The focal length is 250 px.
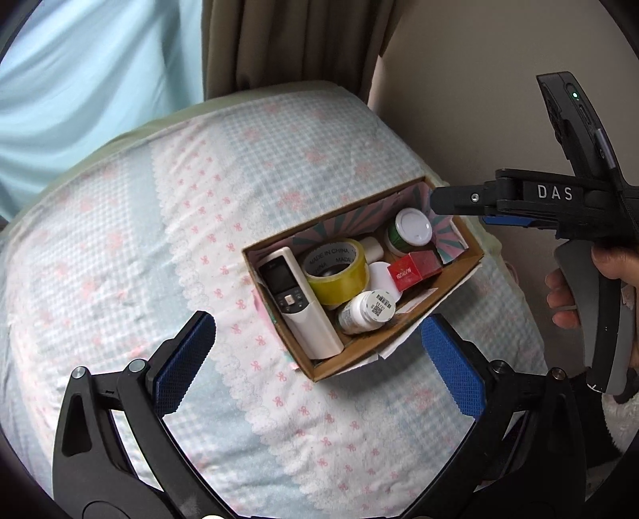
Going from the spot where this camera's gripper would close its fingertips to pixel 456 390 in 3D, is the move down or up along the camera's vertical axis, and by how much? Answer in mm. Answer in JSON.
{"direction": "down", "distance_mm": 23}

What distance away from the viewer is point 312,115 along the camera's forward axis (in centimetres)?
55.8

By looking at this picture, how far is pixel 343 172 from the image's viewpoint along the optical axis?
0.486m

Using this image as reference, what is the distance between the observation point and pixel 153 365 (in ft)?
0.219

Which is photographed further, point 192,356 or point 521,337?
point 521,337

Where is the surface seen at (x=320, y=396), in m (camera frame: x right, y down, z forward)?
(0.001, 0.217, 0.302)

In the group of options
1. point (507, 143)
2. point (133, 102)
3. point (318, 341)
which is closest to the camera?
point (318, 341)

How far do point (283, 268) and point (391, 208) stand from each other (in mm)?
212

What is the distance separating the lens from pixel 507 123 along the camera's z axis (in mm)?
431

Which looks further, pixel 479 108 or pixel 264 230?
pixel 479 108

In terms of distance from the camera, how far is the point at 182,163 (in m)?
0.442

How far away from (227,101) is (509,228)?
2.820 feet

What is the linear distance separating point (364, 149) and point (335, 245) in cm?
28.8

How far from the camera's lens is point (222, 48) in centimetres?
46.9

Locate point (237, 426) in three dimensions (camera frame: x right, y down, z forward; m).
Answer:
(-0.116, 0.257, 0.262)

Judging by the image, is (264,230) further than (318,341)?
Yes

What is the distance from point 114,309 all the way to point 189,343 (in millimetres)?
366

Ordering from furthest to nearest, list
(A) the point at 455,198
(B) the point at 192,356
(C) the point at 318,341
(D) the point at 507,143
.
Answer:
(D) the point at 507,143 → (C) the point at 318,341 → (A) the point at 455,198 → (B) the point at 192,356

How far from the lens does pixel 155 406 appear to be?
54mm

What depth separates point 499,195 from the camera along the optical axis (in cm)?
9.0

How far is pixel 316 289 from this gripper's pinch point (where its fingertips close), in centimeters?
17.5

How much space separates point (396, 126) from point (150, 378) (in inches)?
36.09

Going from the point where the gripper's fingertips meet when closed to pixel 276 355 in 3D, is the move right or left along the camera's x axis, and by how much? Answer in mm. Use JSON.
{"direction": "left", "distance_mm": 62}

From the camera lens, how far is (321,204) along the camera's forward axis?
1.448 feet

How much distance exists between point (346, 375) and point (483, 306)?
0.974ft

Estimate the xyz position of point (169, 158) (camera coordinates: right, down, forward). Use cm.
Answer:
(-33.0, -18.8, 44.3)

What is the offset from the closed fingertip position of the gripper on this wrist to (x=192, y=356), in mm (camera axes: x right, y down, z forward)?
(-55, 14, -43)
